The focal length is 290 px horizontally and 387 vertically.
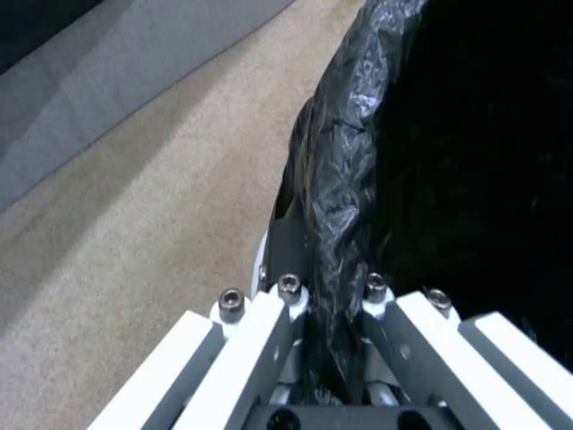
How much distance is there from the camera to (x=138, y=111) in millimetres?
573

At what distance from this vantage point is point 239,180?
1.746 ft

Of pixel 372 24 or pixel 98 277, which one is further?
pixel 98 277

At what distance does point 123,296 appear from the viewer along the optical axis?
43.1 cm

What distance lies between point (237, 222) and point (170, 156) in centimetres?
16.7

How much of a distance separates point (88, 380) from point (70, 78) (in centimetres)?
33.4

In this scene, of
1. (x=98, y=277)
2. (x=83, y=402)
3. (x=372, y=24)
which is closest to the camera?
(x=372, y=24)

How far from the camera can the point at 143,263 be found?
45.3cm

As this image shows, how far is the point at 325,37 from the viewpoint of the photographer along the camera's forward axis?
72.9 cm

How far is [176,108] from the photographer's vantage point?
23.22 inches

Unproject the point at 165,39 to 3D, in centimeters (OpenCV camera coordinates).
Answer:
(-22.5, -24.7, 53.8)

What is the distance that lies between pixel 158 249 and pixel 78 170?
196mm

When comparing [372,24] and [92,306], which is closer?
[372,24]

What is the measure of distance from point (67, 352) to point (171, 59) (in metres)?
0.417

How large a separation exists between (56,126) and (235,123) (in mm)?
296

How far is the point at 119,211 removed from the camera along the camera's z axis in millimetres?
486

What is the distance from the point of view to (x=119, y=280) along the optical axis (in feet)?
1.440

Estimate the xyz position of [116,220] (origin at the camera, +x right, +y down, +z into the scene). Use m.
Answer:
(-0.280, 0.005, 0.480)

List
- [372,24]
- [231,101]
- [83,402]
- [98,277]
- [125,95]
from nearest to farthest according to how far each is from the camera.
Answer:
1. [372,24]
2. [83,402]
3. [98,277]
4. [125,95]
5. [231,101]

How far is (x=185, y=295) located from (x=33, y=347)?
20.2cm

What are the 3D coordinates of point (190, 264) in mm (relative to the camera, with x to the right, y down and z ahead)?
(-151, 57, 459)

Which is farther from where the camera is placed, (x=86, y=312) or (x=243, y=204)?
(x=243, y=204)

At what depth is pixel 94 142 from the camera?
0.532 meters
